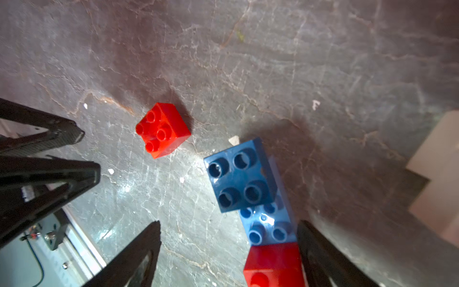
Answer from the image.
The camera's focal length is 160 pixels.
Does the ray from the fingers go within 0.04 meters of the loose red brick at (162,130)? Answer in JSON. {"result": false}
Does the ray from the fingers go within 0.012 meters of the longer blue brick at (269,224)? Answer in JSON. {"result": false}
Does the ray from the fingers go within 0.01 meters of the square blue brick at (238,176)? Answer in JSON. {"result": false}
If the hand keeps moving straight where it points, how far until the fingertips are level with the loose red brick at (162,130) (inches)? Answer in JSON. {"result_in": 1.9}
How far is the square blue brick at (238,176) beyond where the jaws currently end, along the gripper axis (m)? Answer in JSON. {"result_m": 0.006}
